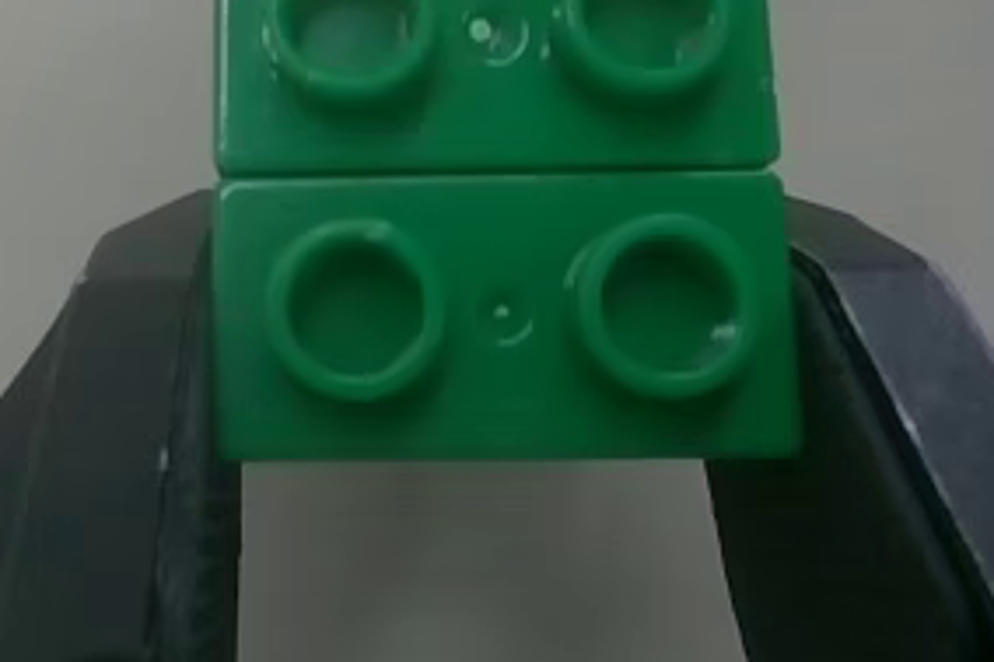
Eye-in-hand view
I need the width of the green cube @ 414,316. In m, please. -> About 0.016m
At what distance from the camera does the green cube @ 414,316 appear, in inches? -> About 3.2in
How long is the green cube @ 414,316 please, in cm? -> About 3.3cm
